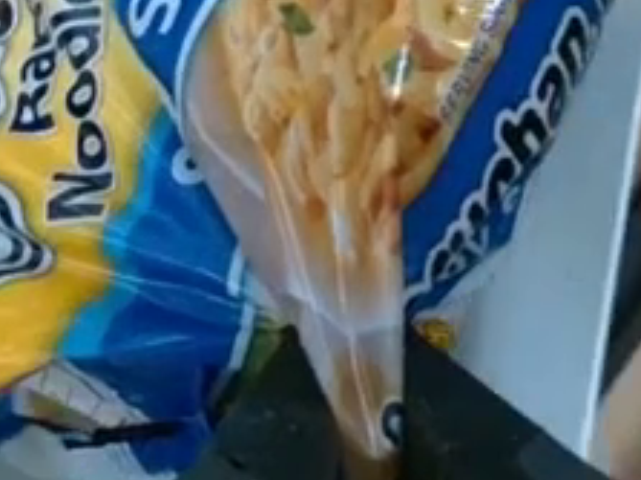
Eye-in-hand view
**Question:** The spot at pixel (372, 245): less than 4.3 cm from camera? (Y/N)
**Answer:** N

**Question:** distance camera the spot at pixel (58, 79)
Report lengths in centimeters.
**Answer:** 10.8

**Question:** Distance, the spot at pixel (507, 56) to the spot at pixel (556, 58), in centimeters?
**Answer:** 0.7

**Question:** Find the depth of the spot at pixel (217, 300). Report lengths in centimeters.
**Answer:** 9.8

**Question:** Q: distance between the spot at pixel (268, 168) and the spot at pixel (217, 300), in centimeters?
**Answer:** 1.6

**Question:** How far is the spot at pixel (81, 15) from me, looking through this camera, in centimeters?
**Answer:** 10.9

